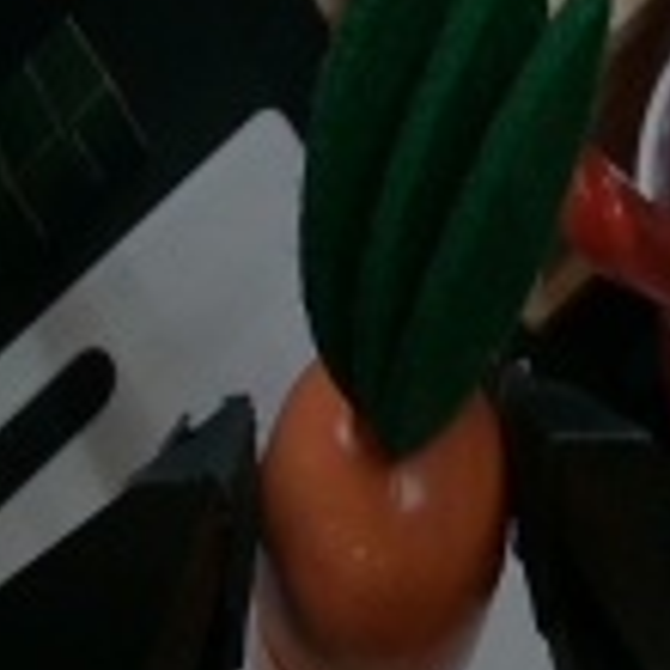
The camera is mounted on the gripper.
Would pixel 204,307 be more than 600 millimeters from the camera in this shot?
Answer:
no
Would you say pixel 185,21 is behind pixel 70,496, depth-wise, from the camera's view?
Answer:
yes
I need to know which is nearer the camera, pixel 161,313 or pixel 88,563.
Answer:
pixel 88,563
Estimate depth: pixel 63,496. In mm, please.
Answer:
about 350 millimeters
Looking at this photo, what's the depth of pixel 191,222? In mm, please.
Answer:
about 379 millimeters
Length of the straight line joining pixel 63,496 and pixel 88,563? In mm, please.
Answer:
about 267 millimeters
